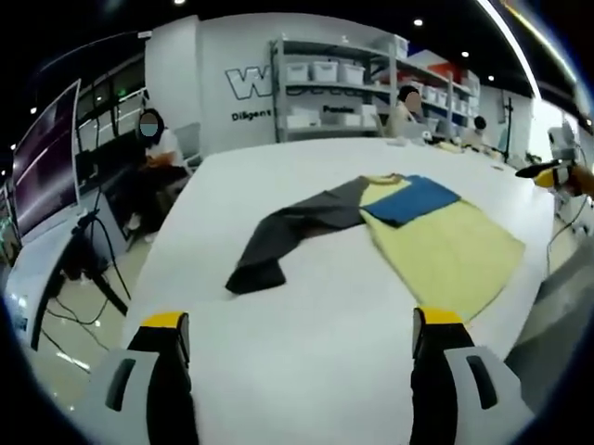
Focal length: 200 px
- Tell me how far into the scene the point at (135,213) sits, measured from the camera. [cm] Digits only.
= 149.0
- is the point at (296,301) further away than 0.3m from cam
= No
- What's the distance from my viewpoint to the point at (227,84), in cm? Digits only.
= 196.8
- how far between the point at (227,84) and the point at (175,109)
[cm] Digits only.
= 75.1
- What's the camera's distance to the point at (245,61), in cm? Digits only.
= 186.7
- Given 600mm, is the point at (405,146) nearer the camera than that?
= No
